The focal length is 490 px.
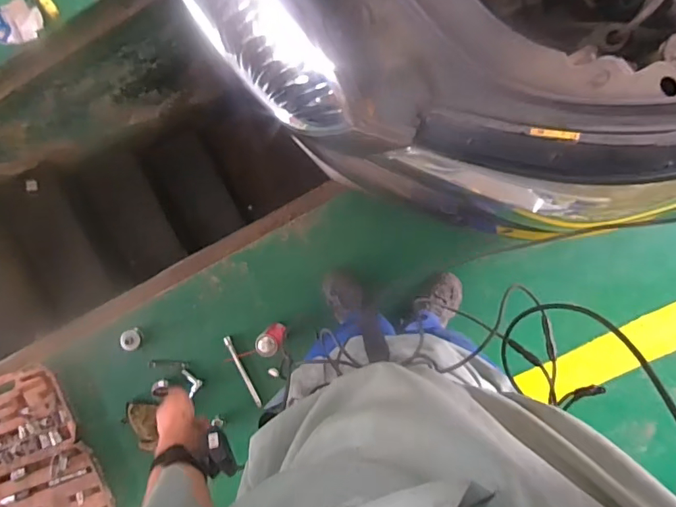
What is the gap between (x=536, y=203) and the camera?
32.81 inches

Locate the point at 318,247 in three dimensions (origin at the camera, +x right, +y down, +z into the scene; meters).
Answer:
(-0.061, -0.017, 1.502)

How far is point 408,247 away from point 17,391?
1.32m

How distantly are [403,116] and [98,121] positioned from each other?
169.9 centimetres

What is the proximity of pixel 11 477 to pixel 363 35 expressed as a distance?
5.605ft

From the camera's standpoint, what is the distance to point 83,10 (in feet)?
5.10

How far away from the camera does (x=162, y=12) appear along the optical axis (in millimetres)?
1837

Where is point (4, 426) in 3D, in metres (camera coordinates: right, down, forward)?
(-1.086, 0.566, 1.530)

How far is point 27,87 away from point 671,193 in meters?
1.89

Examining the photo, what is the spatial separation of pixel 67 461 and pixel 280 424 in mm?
1379

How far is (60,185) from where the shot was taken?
7.123 ft

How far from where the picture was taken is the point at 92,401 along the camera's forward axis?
1534 mm

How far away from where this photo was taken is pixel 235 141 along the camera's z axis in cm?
253.6

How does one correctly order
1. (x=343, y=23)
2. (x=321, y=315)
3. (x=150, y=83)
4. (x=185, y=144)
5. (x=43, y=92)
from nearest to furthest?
(x=343, y=23), (x=321, y=315), (x=43, y=92), (x=150, y=83), (x=185, y=144)

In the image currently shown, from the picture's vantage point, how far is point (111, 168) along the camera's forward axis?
2197 mm

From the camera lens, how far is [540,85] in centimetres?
70.5

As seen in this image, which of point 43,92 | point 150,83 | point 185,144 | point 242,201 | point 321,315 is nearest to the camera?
point 321,315

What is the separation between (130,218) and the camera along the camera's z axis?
2.31 meters

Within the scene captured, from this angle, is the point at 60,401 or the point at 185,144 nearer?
the point at 60,401

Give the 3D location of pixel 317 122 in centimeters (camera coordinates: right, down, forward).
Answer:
(-3.9, -24.6, 91.4)

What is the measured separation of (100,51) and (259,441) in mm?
1699

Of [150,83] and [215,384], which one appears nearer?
[215,384]

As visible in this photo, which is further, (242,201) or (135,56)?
(242,201)
